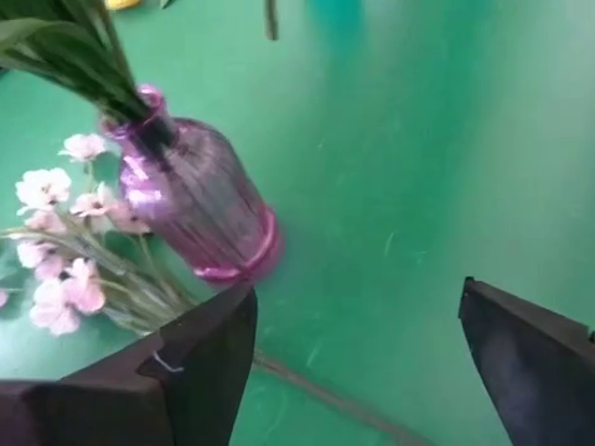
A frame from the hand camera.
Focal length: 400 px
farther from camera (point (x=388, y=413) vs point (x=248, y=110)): Point (x=248, y=110)
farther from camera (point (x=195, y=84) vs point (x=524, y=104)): Point (x=195, y=84)
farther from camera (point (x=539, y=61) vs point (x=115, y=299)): Point (x=539, y=61)
